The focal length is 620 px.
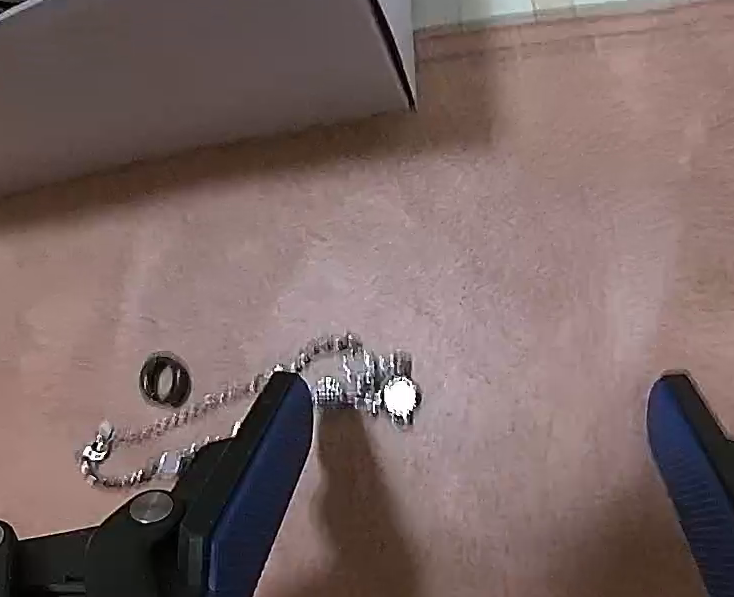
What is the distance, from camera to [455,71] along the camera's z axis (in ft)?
0.492

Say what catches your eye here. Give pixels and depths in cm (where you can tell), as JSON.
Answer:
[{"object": "white box", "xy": [133, 66], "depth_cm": 12.8}, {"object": "silver chain", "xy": [244, 415]}]

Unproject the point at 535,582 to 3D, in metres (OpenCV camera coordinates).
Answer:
(0.032, 0.059, 0.114)

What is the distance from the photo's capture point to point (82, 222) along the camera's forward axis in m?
0.174

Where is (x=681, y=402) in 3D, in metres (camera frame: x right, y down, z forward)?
(0.050, 0.018, 0.090)

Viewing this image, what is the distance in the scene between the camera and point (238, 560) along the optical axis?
7.8 centimetres

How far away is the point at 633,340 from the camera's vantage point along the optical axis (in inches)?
4.74

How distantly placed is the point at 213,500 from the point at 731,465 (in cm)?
7.2

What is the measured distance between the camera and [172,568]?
0.236 ft

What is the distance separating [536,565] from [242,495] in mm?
65

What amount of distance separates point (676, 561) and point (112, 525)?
0.338 ft

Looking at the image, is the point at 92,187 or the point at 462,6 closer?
the point at 462,6

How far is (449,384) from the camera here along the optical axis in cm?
13.0

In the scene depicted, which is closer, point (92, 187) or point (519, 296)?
point (519, 296)

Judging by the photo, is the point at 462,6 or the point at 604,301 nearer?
the point at 604,301

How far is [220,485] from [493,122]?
0.105 metres

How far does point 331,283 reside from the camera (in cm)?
14.4

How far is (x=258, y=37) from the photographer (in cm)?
12.1
